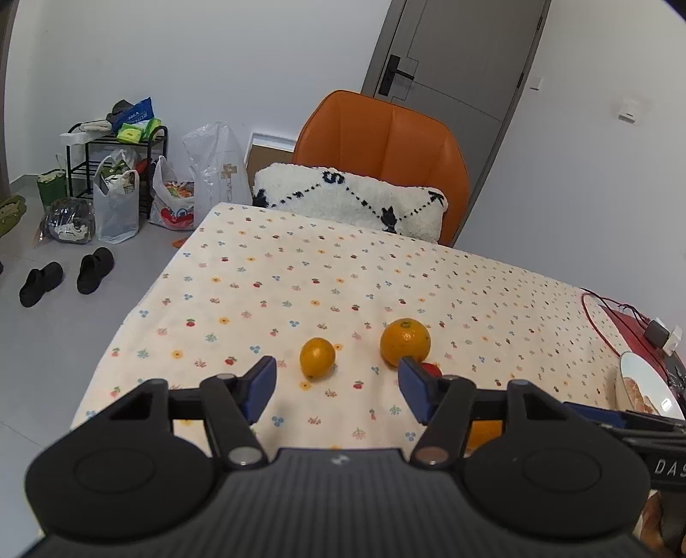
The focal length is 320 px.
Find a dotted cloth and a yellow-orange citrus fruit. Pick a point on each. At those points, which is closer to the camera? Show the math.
Dotted cloth: at (258, 281), depth ≈ 27.8 cm
Yellow-orange citrus fruit: at (406, 338), depth ≈ 22.8 cm
Comparison: 22.8 < 27.8
Closer to the camera: yellow-orange citrus fruit
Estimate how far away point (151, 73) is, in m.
1.236
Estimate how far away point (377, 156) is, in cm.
79.4
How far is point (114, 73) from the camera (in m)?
1.171
